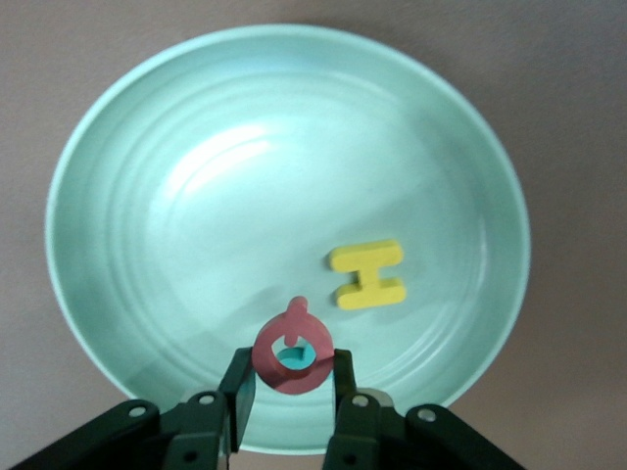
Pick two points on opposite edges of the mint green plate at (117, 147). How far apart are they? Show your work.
True size ≈ 18.6 cm
Edge pixels: (46, 215), (528, 221)
Apparent size = √((528 − 46)² + (221 − 215)²) = 482 px
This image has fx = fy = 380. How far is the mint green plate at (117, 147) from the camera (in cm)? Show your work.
Distance = focal length × true size ÷ apparent size = 380 × 18.6 ÷ 482 = 14.7 cm
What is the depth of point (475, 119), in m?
0.13
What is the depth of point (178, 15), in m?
0.14
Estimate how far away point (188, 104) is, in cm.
14.9
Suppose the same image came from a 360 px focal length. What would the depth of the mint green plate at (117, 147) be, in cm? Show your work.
Distance = focal length × true size ÷ apparent size = 360 × 18.6 ÷ 482 = 13.9 cm
